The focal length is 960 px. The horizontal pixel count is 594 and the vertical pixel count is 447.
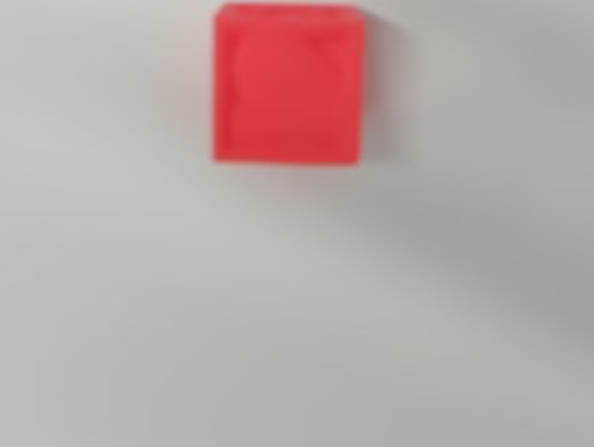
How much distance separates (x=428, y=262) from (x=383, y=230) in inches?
0.98

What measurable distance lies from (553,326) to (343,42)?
0.171m

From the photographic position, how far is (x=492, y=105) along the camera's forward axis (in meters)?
0.397

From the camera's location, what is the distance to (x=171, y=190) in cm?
40.9

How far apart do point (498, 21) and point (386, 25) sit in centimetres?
4.5

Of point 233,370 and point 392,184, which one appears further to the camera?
point 233,370

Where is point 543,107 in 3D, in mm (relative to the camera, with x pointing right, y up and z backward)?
(102, 48, -397)

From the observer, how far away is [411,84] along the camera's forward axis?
394 millimetres

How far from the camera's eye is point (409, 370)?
43.4 centimetres

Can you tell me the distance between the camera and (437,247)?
1.364 ft

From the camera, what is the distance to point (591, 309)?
424 mm

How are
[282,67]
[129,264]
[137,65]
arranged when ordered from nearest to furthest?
[282,67]
[137,65]
[129,264]

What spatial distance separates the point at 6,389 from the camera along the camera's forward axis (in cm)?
43.8

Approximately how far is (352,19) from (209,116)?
0.281 ft

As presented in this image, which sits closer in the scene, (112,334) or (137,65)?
(137,65)

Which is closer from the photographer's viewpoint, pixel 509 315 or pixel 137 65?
pixel 137 65

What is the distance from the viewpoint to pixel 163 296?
42.4 centimetres

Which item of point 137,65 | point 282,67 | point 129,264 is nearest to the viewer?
point 282,67

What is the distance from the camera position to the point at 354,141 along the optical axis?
1.141ft

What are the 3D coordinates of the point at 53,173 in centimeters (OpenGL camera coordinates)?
(-10.3, 2.1, -40.7)

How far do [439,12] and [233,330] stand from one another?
0.539 ft

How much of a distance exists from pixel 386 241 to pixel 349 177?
1.31 inches

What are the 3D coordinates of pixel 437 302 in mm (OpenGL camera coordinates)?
(62, -35, -424)
